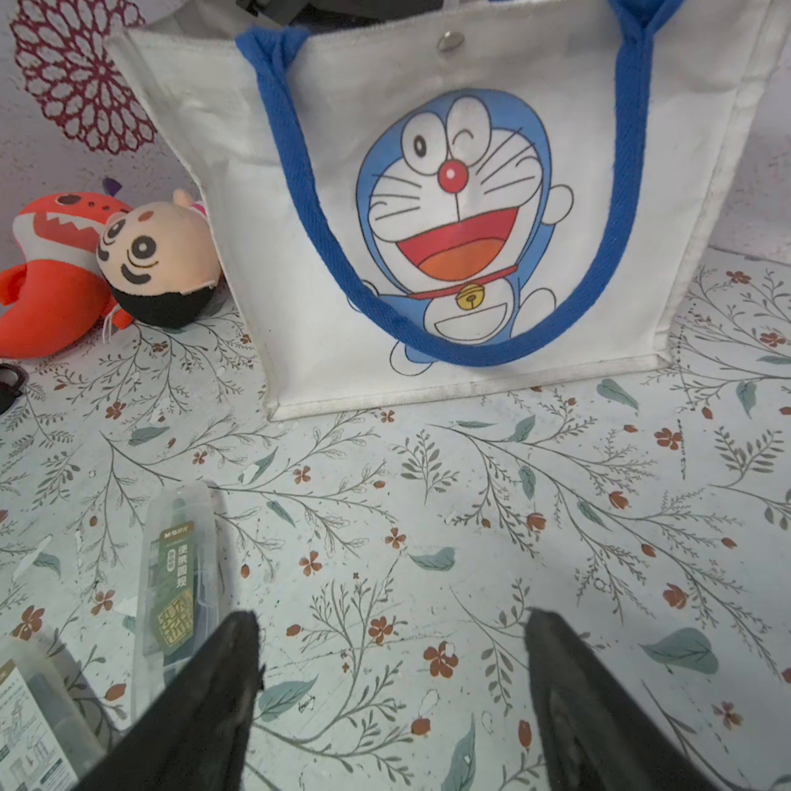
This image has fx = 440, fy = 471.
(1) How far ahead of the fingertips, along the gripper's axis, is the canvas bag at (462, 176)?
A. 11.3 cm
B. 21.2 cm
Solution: B
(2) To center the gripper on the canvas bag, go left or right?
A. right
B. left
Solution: A
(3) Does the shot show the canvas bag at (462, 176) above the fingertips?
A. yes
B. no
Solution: A
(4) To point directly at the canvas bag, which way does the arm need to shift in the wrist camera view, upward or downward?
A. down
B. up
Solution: B
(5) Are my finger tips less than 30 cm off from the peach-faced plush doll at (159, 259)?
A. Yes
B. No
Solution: B
